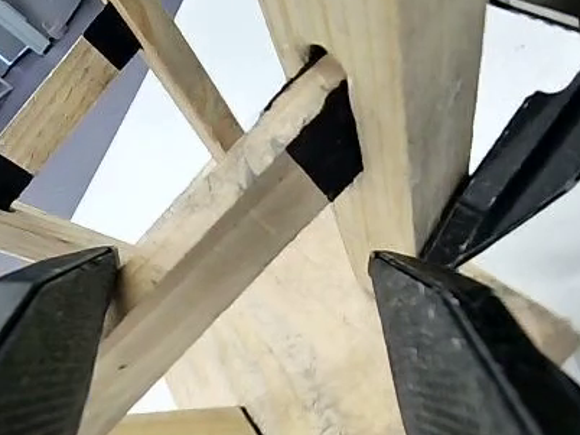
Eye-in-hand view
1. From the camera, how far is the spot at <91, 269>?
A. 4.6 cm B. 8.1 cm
B.
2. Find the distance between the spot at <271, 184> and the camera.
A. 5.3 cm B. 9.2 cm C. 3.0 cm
B.
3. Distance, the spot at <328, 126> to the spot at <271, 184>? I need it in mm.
17 mm
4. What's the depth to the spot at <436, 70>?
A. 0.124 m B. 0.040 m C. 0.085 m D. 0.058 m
C.
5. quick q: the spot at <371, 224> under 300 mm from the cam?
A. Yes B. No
A.
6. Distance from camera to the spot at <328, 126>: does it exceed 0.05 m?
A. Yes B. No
A.
